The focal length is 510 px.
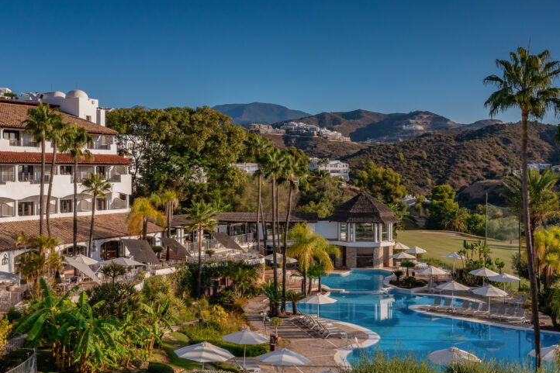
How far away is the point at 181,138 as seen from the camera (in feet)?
163

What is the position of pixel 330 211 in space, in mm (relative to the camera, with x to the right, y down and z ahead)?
(5896, 2870, 59689)

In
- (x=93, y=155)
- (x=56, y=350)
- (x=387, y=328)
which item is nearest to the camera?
(x=56, y=350)

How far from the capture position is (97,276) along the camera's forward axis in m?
29.2

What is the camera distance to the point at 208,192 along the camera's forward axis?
2021 inches

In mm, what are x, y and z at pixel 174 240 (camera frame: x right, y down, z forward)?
(-8177, 4159, 40248)

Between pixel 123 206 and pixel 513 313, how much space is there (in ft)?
101

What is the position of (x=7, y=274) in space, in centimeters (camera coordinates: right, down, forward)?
(-1361, 441, 2594)

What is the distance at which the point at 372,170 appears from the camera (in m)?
74.3

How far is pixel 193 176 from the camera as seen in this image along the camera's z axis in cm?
5113

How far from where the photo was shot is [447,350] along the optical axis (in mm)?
19171

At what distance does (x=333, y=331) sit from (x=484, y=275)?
13.1 metres

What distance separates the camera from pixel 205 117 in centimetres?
5111

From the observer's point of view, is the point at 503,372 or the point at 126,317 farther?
the point at 126,317

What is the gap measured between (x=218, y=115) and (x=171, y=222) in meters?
14.6

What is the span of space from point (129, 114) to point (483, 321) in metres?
35.8

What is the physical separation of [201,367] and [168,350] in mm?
1857

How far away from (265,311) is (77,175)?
18827 millimetres

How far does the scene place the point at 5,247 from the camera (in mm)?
29720

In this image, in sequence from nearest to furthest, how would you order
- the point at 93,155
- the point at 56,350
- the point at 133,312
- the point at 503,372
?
the point at 503,372
the point at 56,350
the point at 133,312
the point at 93,155

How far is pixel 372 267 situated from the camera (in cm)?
4821

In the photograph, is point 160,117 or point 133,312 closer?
point 133,312
